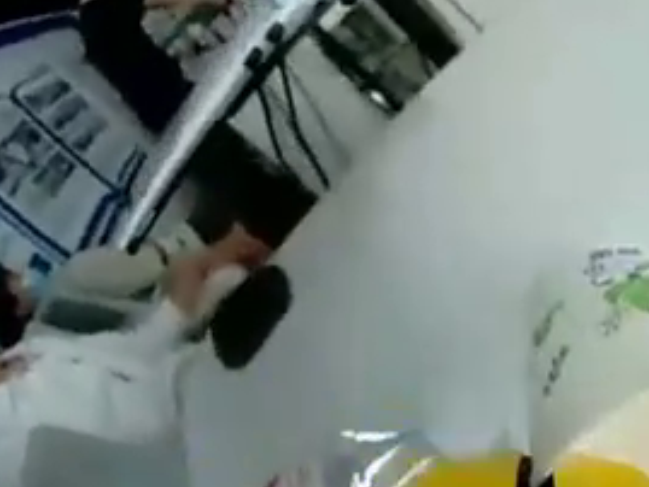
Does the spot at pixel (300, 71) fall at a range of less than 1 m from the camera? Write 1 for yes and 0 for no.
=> 0
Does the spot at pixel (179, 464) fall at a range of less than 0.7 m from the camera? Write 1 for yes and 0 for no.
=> 1
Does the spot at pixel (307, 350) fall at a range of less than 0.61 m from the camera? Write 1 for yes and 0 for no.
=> 1
